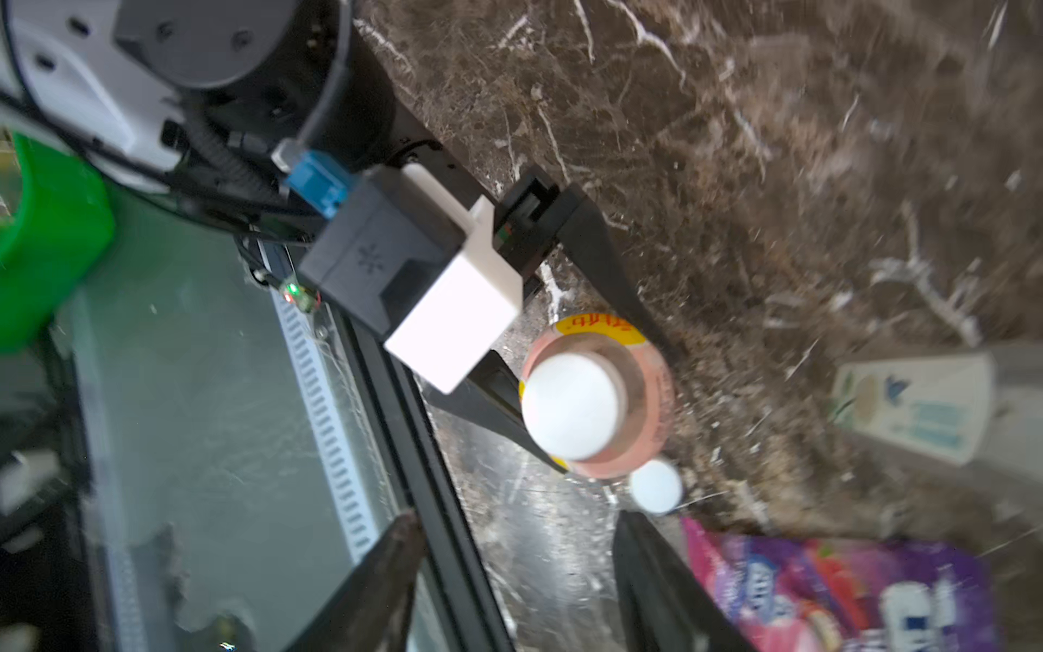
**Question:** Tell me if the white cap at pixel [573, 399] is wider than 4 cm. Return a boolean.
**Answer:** false

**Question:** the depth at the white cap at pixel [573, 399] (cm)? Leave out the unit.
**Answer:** 10.4

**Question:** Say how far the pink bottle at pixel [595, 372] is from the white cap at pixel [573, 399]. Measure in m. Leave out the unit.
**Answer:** 0.010

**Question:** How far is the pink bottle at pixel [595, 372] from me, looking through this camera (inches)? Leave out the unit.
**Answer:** 4.0

